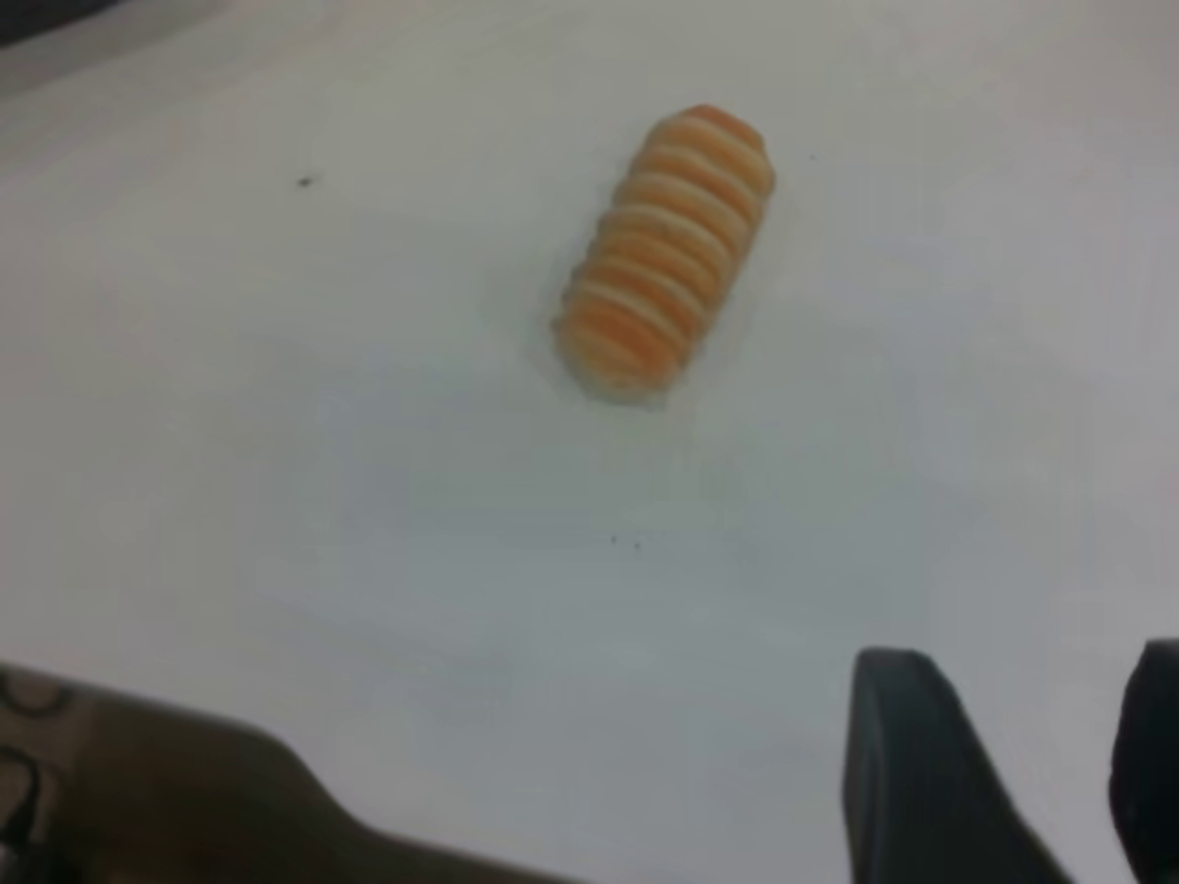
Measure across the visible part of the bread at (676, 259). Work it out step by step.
Real size: about 6.3 cm
Edges: (599, 219), (730, 287)
Size in the image = sqrt((730 - 599)^2 + (287 - 219)^2) = 148 px
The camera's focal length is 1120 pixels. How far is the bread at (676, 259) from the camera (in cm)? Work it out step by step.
Depth = focal length * real size / size in the image = 1120 * 6.3 / 148 = 47.7 cm
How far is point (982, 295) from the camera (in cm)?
50.7
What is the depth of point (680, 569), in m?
0.45
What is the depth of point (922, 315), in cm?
50.1
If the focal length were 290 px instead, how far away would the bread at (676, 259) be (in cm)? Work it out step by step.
Depth = focal length * real size / size in the image = 290 * 6.3 / 148 = 12.3 cm
